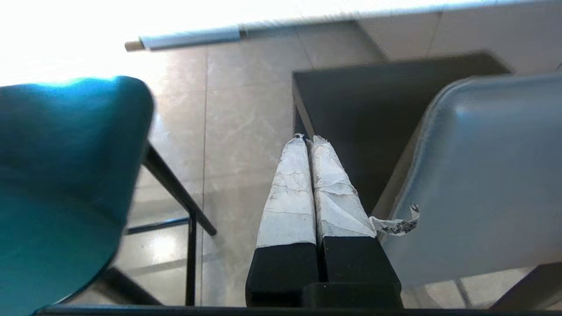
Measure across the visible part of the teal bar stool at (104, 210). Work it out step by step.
Physical size ~ 33.7 cm
Edges: (96, 78), (109, 288)
Size in pixels = sqrt((109 - 96)**2 + (288 - 78)**2) = 210 px
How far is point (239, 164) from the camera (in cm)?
118.6
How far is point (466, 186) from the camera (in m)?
0.188
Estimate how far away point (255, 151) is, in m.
1.238
